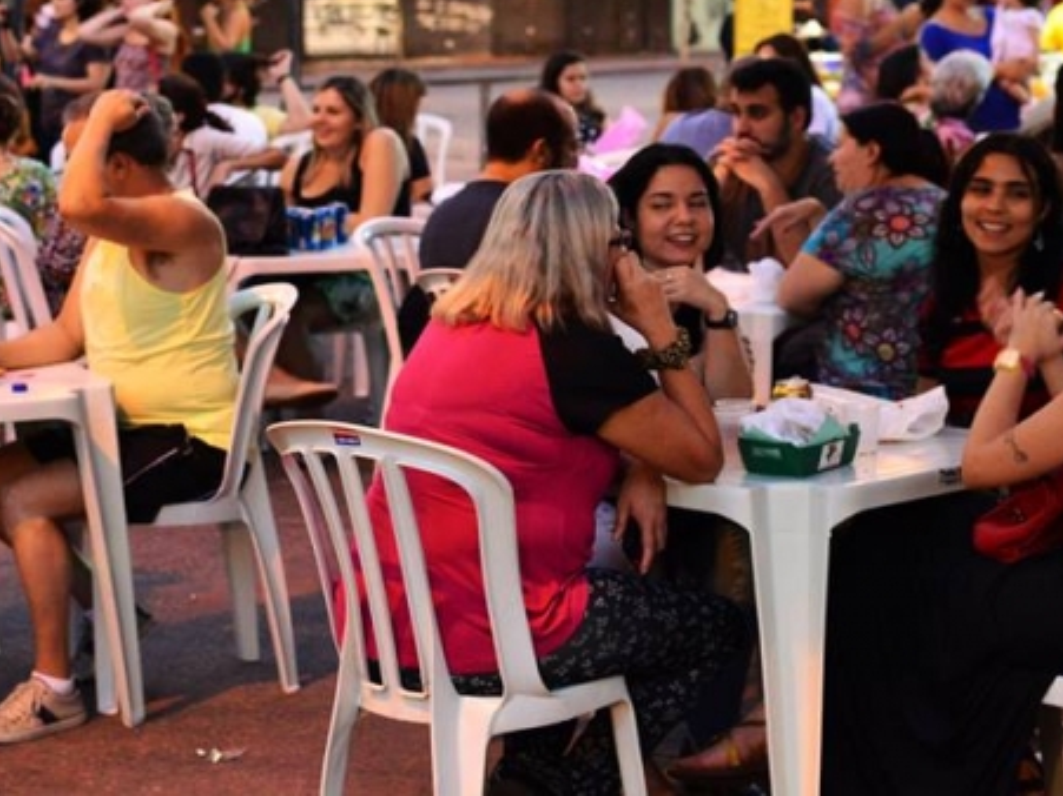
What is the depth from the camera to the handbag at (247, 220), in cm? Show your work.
Edges: (206, 204), (284, 204)
Physical size across the view ≈ 25.5 cm
Size in the image = 284 - 206 = 78 px
Focal length ≈ 2800 px
Depth = focal length · physical size / size in the image = 2800 · 25.5 / 78 = 915.4 cm
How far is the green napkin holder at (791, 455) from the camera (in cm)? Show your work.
Edges: (739, 452), (858, 444)
Physical size across the view ≈ 21.9 cm
Size in the image = √((858 - 739)² + (452 - 444)²) = 119 px
Depth = focal length · physical size / size in the image = 2800 · 21.9 / 119 = 515.3 cm
